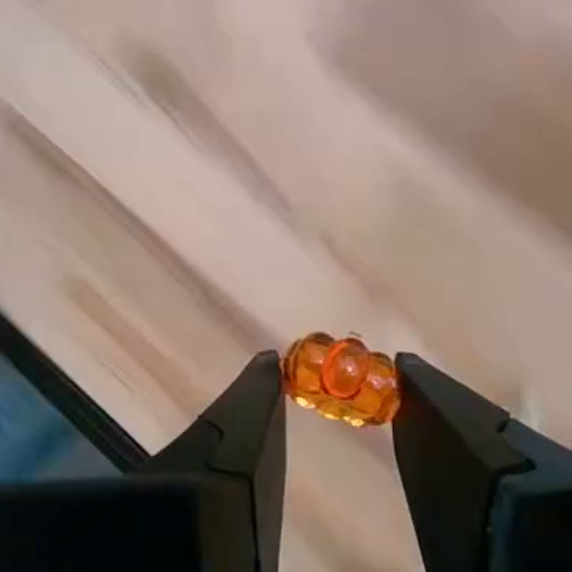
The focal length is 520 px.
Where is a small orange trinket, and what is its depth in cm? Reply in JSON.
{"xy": [339, 375], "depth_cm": 9.1}
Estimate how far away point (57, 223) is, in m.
0.228
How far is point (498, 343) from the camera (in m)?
0.166
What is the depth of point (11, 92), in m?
0.221
